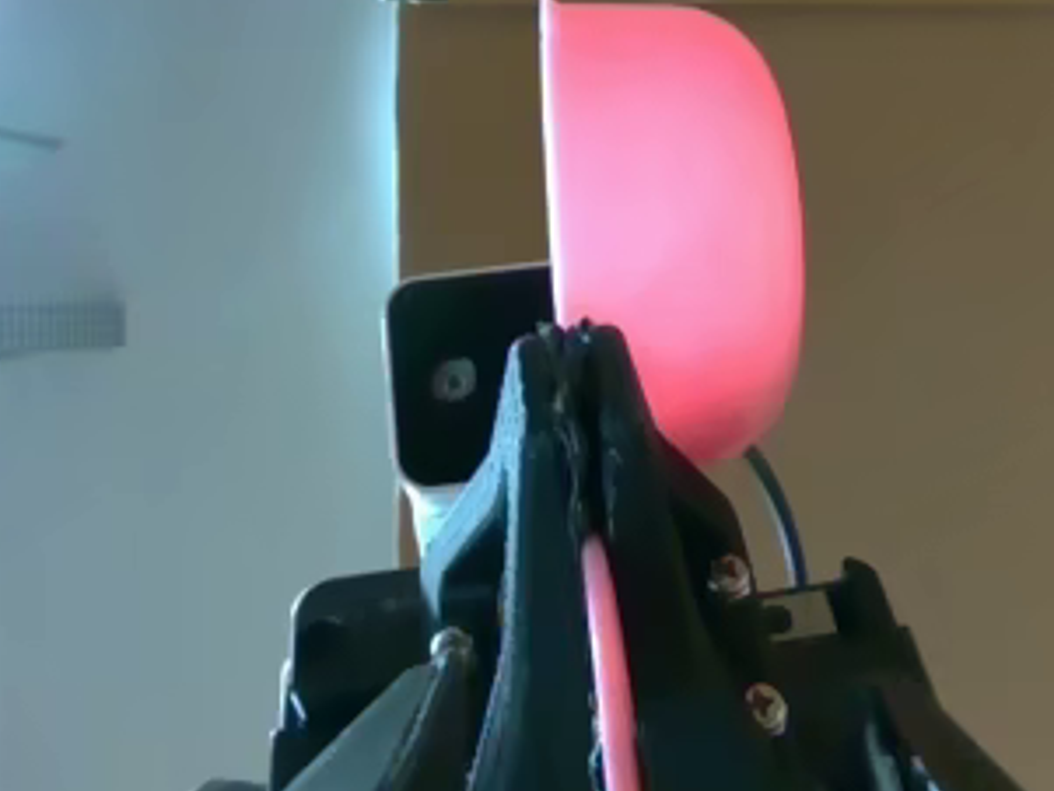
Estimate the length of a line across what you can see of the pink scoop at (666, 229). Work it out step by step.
Actual size ≈ 3.3 cm
Opposite edges: (551, 229), (800, 229)
Size in pixels = 800 - 551 = 249 px
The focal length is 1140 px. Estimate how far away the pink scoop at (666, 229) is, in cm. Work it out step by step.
Distance = focal length × actual size / size in pixels = 1140 × 3.3 / 249 = 15.1 cm
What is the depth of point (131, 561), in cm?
268.6
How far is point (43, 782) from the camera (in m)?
2.688
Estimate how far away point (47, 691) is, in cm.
269.2
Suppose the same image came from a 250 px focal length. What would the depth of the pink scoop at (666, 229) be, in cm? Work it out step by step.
Distance = focal length × actual size / size in pixels = 250 × 3.3 / 249 = 3.3 cm
